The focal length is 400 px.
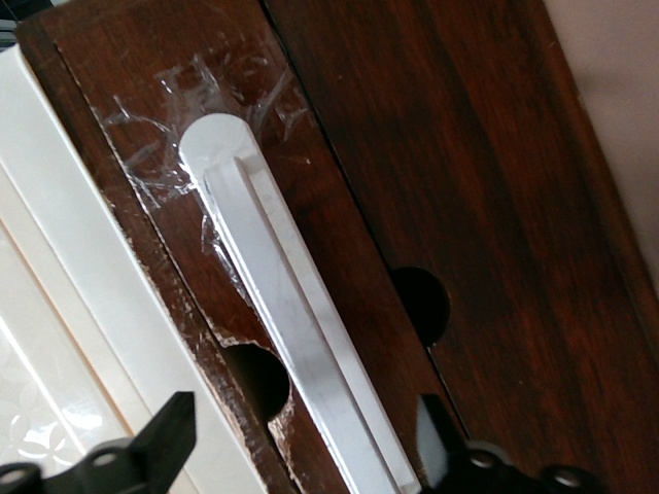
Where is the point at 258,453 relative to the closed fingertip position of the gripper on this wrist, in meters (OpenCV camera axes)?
(-0.022, 0.041, 0.021)

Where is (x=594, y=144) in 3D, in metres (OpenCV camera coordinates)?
(0.124, -0.051, 0.188)

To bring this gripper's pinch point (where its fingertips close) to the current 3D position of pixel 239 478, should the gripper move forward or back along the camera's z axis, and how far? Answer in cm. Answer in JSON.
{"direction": "forward", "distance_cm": 2.4}

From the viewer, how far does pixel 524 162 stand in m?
0.185

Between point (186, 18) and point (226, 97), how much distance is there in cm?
3.4

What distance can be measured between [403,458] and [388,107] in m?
0.149

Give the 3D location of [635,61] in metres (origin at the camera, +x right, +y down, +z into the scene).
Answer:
(0.121, -0.076, 0.159)

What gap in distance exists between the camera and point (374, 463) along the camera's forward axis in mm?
157

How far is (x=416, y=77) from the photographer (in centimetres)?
17.3

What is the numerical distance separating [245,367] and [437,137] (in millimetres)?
135

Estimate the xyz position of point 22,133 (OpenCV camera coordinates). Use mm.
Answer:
(-123, -47, 157)

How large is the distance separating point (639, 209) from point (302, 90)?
0.167m

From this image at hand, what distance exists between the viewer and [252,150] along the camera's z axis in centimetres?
16.0

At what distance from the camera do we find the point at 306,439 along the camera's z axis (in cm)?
18.6

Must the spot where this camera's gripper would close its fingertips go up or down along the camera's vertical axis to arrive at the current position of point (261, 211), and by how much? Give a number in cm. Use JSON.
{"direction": "up", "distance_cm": 6.8}

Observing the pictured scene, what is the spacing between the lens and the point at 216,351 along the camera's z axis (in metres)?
0.177

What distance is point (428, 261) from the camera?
0.185 m

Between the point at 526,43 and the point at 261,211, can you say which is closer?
the point at 261,211

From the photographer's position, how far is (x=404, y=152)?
0.177 m

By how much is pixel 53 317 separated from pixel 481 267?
0.191 m

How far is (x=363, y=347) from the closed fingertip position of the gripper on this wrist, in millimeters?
35

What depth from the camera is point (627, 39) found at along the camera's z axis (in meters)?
0.158

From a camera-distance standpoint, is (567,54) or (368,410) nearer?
(368,410)

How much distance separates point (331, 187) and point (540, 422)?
16.2 cm

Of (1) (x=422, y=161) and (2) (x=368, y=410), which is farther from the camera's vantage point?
(1) (x=422, y=161)
